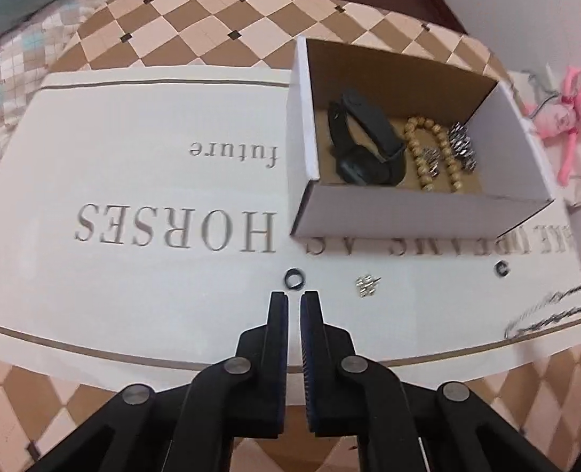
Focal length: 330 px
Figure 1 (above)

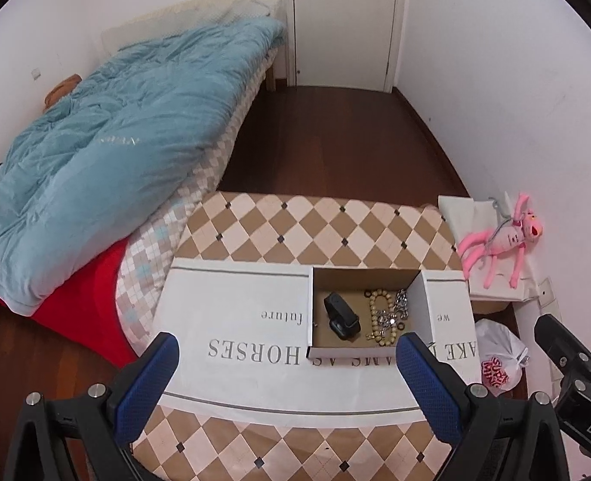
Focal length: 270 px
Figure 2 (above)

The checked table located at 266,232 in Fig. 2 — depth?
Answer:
51.0 centimeters
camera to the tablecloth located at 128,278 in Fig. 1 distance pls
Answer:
19.1 centimeters
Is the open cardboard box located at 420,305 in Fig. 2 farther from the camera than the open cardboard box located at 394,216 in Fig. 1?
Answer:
yes
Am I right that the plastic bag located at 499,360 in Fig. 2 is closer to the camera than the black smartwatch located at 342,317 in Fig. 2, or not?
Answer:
no
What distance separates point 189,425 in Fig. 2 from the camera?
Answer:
29.7 centimeters
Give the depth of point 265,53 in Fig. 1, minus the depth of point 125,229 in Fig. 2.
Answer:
-14.5 centimeters
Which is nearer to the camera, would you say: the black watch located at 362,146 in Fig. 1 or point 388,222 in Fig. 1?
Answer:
point 388,222 in Fig. 1
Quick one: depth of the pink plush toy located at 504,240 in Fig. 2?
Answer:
72.0 centimeters
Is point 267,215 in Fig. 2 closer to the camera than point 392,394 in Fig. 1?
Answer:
no
